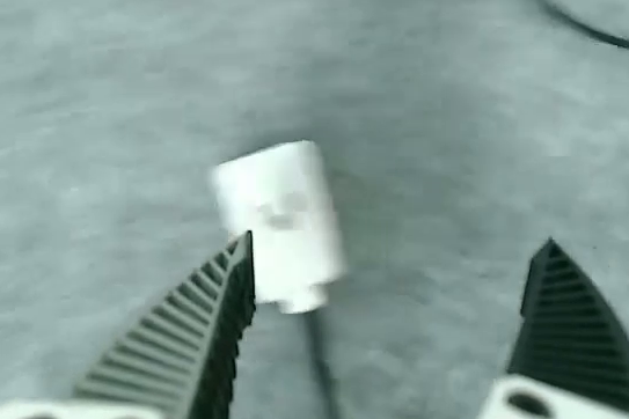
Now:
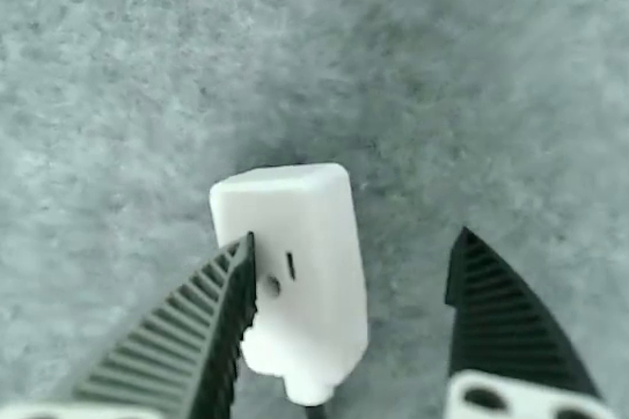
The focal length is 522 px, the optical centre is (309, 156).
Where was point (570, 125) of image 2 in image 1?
[464, 111]
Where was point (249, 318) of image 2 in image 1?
on the gripper
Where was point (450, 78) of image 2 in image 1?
[370, 91]
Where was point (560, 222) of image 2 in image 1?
[473, 183]
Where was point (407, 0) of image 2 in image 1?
[329, 44]
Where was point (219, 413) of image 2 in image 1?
on the gripper
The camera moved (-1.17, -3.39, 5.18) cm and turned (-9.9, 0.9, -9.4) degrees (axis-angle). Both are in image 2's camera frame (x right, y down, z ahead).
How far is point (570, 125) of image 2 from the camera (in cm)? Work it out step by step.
In image 1: (464, 111)
Lens distortion: small
Without the rotation = (464, 111) rotated by (9.9, -0.9, 9.4) degrees = (472, 45)
Disparity in x = 472 - 570 = -98 px
Pixels from centre = 472 - 309 = 163 px
Depth = (focal length * move right - pixels from centre * move ahead) / disparity = (522 * (-1.17) - 163 * 5.18) / (-98) = (-610.74 - 844.34) / (-98) = -1455.08 / (-98) = 14.8 cm
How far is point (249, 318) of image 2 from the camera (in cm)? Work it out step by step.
In image 1: it moves with the camera, so can't triangulate
Depth ≈ 11.2 cm
